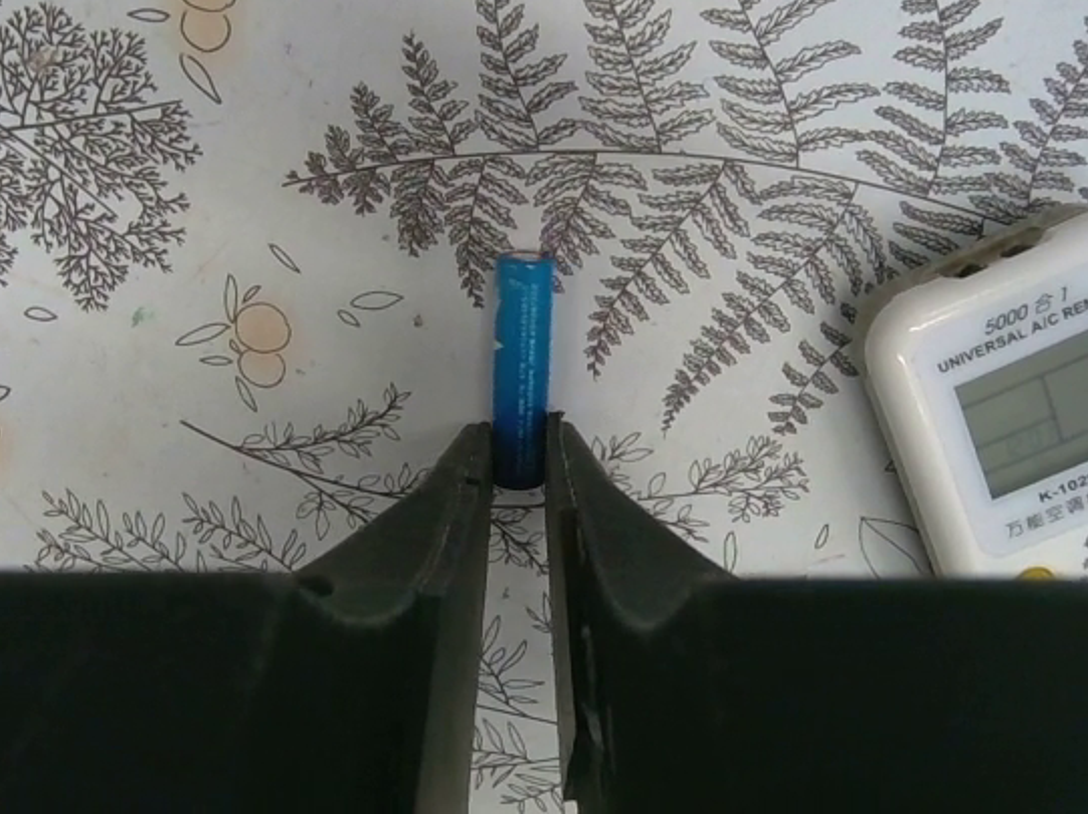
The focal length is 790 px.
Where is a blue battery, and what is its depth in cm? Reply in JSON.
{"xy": [521, 322], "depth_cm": 14.1}
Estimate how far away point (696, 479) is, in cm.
15.6
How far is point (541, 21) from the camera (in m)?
0.13
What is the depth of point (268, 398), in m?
0.15
